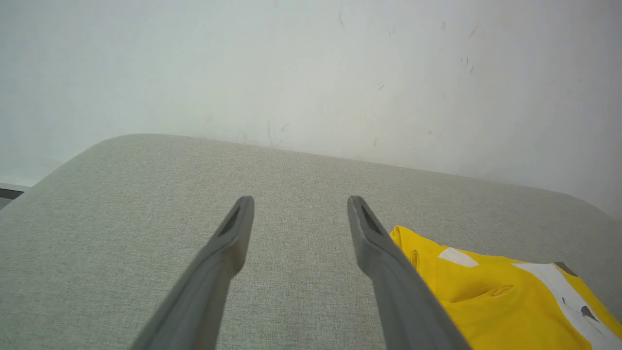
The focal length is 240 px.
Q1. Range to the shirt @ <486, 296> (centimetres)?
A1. 20.6cm

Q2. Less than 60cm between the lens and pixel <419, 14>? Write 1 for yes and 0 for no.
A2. 1

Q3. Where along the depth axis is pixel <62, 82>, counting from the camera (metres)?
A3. 0.513m

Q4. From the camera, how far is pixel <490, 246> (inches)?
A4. 11.5in

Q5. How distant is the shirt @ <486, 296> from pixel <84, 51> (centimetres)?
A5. 78.1cm

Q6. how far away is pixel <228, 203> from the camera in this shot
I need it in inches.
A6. 11.4in

